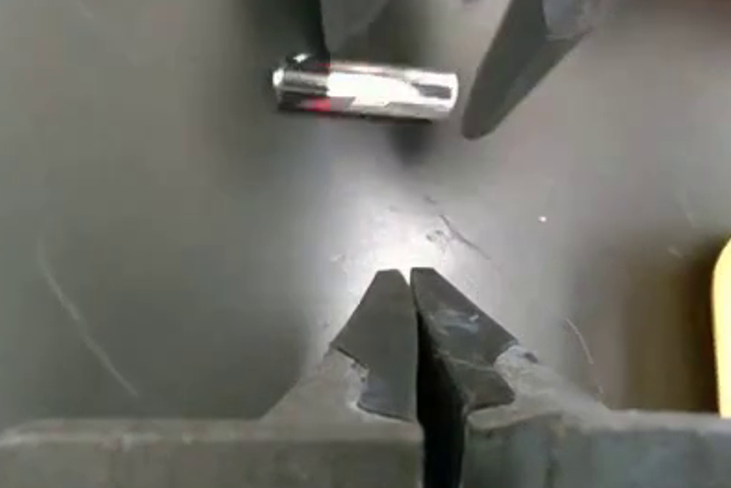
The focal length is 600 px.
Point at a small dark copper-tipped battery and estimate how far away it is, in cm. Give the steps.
Pixel: (344, 88)
Opposite edges: (271, 79), (456, 96)
Size in the image = √((456 − 271)² + (96 − 79)²) = 186 px
Real size ≈ 5.1 cm
Depth = focal length × real size ÷ size in the image = 600 × 5.1 ÷ 186 = 16.5 cm
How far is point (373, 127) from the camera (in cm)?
16.7
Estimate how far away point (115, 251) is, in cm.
14.8
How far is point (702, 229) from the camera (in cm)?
18.2
